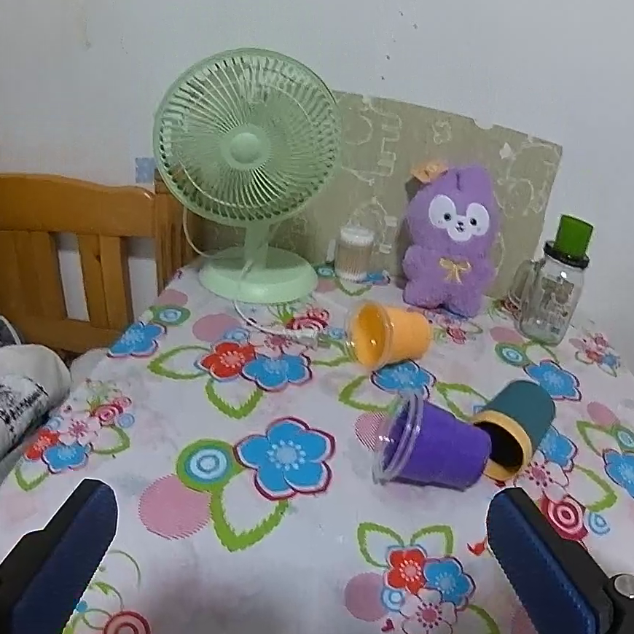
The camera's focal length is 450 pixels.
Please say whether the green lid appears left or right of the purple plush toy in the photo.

right

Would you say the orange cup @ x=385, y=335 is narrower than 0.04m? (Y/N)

N.

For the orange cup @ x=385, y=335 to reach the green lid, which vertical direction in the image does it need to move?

up

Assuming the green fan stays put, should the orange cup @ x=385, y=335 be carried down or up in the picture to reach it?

up

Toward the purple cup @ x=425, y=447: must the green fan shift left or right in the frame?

right

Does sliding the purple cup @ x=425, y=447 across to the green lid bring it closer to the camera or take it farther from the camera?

farther

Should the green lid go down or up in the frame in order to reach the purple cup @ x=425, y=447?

down

